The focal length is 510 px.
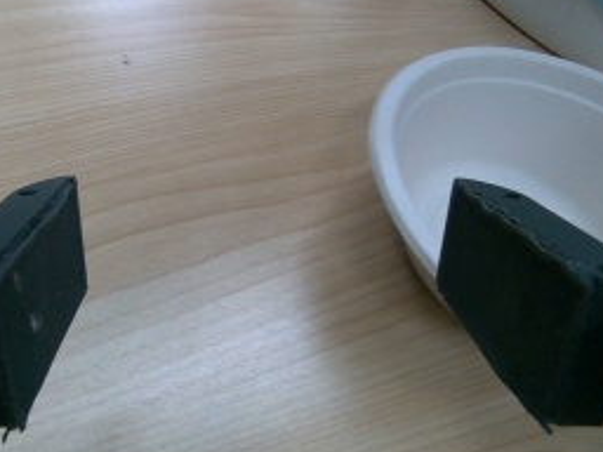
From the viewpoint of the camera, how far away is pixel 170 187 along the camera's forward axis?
19.3 cm

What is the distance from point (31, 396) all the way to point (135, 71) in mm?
180

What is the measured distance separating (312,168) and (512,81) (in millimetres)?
85

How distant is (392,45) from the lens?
0.277m

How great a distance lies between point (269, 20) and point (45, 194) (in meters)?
0.209

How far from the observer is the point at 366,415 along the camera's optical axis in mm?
163

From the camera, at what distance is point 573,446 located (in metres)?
0.174

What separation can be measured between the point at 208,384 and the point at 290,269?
0.168 ft

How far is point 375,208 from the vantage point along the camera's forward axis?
211 millimetres

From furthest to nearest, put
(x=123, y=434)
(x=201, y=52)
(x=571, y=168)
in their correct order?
(x=201, y=52) → (x=571, y=168) → (x=123, y=434)

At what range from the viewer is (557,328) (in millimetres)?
81

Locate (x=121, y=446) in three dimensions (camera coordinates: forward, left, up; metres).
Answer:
(0.139, 0.051, -0.062)

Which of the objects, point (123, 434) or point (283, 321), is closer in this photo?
point (123, 434)

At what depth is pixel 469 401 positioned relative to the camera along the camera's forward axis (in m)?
0.174

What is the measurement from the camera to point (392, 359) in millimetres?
176

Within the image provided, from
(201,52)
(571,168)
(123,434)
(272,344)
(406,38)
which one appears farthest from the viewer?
(406,38)

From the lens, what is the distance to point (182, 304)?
0.551ft

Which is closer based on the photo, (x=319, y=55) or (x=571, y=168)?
(x=571, y=168)

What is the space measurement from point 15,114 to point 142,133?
5.3 cm

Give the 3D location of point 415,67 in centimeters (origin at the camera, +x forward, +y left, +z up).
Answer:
(19.4, -4.1, 5.8)

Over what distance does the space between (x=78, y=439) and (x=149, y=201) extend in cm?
8.6

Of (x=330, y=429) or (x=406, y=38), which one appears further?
(x=406, y=38)

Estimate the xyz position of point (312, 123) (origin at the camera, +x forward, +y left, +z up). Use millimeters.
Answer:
(231, -4, 46)
